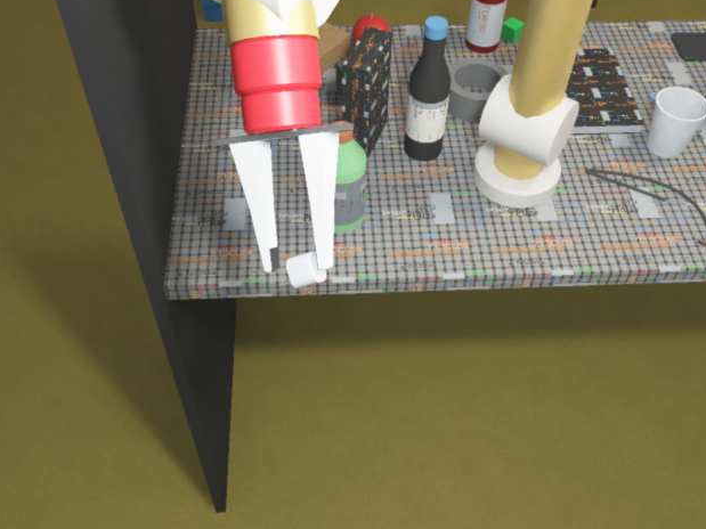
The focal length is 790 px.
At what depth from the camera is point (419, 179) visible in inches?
46.95

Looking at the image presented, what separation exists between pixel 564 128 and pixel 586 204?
0.147 meters

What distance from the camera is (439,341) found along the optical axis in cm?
192.4

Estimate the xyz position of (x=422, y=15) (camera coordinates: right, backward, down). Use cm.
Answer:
(24.6, -276.9, -88.2)

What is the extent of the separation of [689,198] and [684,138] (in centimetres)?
9.6

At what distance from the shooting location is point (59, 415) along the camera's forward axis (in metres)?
1.789

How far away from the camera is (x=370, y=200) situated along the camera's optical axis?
1165mm

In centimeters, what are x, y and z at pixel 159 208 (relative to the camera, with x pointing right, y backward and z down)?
(-25.5, -104.2, -7.5)

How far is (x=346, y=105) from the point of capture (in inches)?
44.88

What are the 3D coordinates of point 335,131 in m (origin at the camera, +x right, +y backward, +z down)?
(-0.013, -0.618, -0.105)

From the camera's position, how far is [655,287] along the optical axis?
6.676ft

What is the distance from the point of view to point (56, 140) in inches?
92.18

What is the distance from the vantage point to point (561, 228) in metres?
1.136

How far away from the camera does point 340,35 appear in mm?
1350
